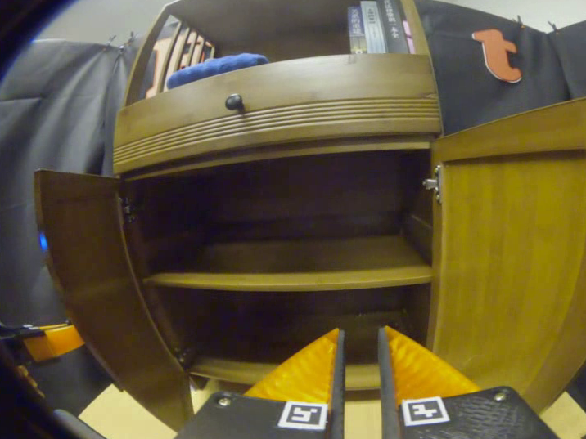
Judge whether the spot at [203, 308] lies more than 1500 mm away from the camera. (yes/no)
no

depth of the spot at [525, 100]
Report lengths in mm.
527 mm

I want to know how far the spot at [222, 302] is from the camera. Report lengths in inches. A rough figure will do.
31 in

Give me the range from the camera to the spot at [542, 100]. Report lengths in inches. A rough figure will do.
20 in

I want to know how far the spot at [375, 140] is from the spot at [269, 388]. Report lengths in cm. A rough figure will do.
33 cm

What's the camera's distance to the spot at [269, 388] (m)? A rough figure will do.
0.08 m

